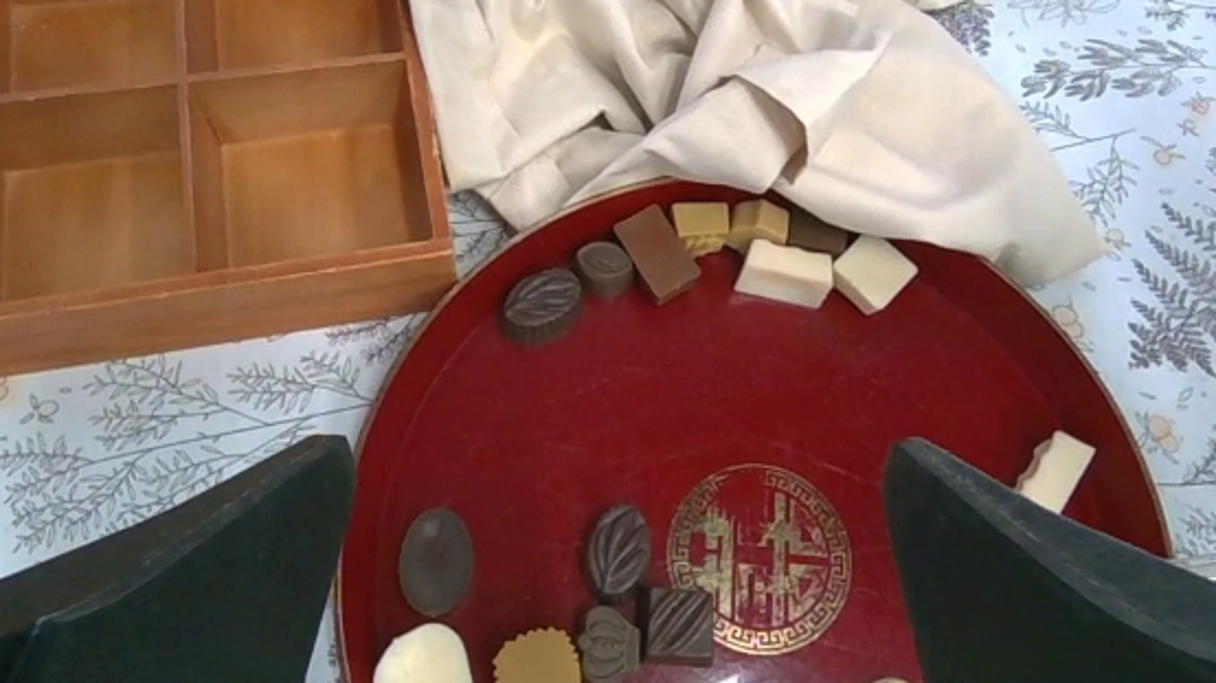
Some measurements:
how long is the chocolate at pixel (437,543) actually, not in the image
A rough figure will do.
36 mm
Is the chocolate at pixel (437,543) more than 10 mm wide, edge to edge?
yes
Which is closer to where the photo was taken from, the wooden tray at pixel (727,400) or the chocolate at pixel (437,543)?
the chocolate
